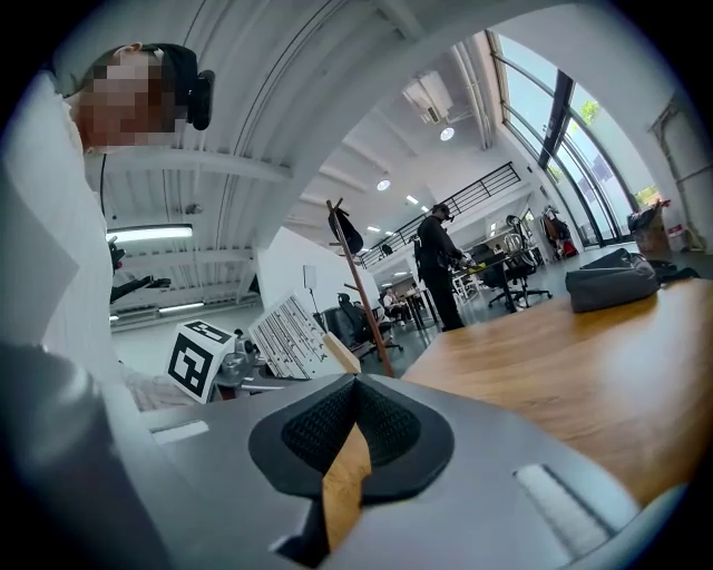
What distance separates the spot at <308, 341> from the camera (mm)? Leave out the unit.
Answer:
205
Is it the case that the spot at <270, 351> is closer to the camera than the spot at <324, 390>? Return a boolean.
Answer:
False
Which is nearer in depth, the spot at <342, 303> or the spot at <375, 366>?
Answer:
spot at <375, 366>
the depth at the spot at <295, 302> (mm)? Leave out the unit.
Answer:
224
How far does the spot at <287, 180> lie from the point of view of this shot (mm)? Leave out the unit.
Answer:
1702
Judging from the image, how far is the spot at <270, 351> from the spot at <324, 390> (mm)? Leave out the unit.
Answer:
167
